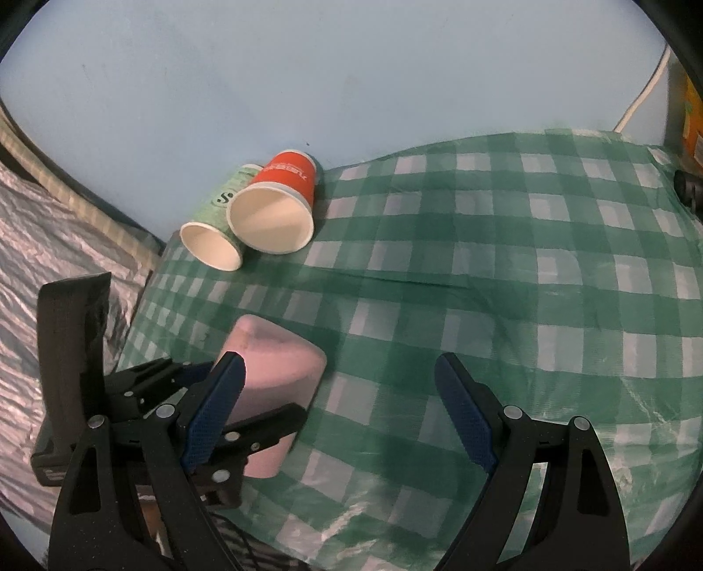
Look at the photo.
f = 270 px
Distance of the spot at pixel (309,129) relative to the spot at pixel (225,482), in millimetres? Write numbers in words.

Three hundred thirty-seven millimetres

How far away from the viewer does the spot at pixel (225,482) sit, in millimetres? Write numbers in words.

Ninety-one millimetres

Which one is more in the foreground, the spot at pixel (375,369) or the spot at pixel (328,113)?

The spot at pixel (375,369)

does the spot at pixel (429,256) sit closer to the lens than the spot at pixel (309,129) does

Yes

